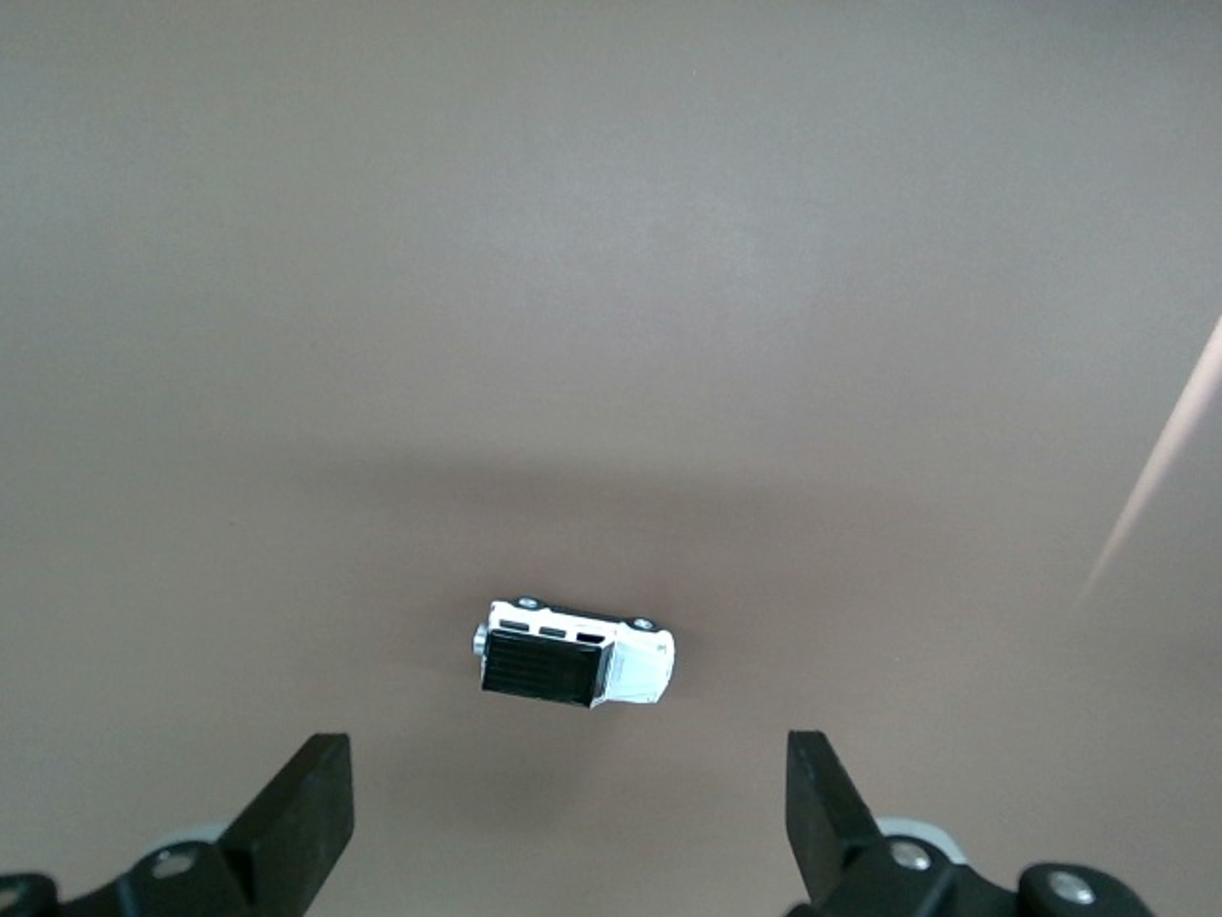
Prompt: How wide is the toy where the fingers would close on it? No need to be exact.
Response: 57 millimetres

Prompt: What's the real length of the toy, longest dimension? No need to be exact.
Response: 129 millimetres

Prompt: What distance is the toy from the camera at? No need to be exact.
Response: 463 millimetres

